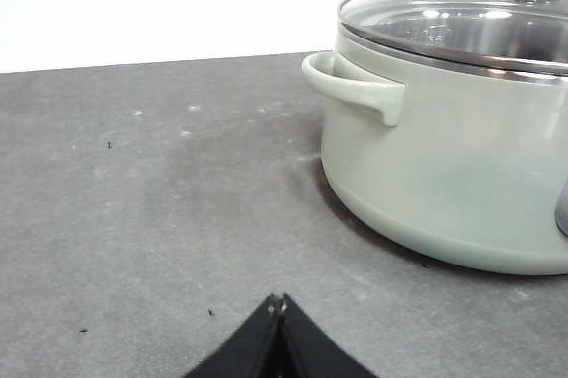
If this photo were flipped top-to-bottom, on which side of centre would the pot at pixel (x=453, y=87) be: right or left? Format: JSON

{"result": "right"}

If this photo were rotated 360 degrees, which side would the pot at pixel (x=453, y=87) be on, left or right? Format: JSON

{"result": "right"}

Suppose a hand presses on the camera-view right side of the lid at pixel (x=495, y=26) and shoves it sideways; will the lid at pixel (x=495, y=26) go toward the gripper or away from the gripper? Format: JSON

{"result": "toward the gripper"}

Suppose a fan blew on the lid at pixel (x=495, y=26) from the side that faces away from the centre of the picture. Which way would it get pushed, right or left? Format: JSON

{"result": "left"}

